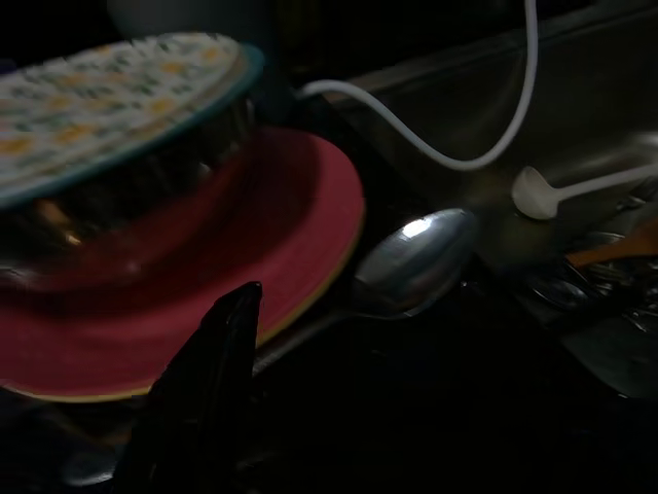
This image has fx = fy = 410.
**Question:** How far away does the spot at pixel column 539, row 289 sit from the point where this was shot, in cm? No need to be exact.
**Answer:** Around 44 cm.

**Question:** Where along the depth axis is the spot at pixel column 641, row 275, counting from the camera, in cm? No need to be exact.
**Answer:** Around 43 cm.

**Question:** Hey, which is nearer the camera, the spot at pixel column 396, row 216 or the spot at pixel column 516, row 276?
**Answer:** The spot at pixel column 396, row 216.

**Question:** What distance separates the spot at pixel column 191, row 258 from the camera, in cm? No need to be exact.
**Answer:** Around 22 cm.

